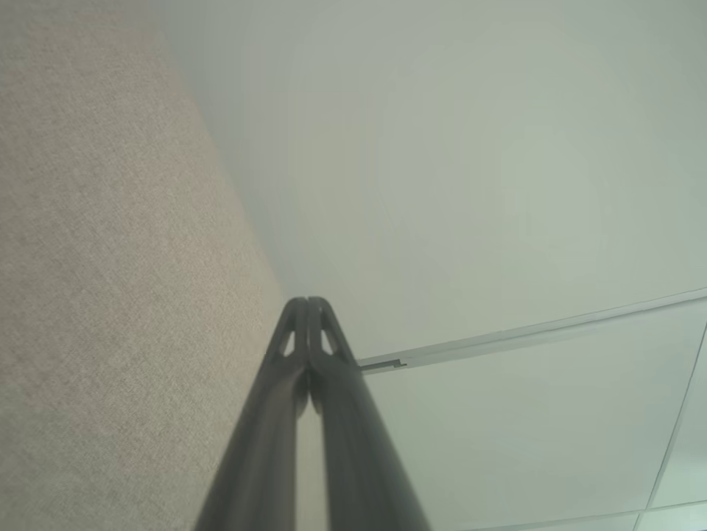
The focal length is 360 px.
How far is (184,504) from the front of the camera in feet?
0.63

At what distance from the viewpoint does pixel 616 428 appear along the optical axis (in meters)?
1.14

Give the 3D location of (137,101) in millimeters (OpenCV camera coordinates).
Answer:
(-160, -122, 255)

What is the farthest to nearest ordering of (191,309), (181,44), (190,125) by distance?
(181,44)
(190,125)
(191,309)

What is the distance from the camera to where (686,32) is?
0.64 m

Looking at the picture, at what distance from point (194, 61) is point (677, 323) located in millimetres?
1245

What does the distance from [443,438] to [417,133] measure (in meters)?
0.91

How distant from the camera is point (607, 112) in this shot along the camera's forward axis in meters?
0.70

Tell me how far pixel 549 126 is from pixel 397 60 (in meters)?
0.31

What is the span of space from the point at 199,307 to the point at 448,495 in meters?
1.38

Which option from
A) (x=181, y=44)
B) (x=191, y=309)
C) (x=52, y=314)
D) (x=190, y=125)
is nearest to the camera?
(x=52, y=314)

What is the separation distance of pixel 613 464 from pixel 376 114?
134.7cm

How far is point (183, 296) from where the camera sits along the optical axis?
0.791 feet

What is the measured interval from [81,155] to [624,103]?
33.41 inches

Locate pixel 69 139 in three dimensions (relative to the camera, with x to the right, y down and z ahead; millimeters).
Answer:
(-151, -68, 178)

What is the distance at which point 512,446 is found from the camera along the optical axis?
3.817 ft

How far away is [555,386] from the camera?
41.02 inches

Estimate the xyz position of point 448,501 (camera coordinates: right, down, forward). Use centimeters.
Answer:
(34.8, 85.8, 130.6)

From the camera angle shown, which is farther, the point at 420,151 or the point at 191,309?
the point at 420,151

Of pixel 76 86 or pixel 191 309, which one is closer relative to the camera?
pixel 76 86

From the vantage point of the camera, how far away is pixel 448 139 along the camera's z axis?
716 millimetres

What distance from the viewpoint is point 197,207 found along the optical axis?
30.1 centimetres

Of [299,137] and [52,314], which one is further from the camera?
[299,137]
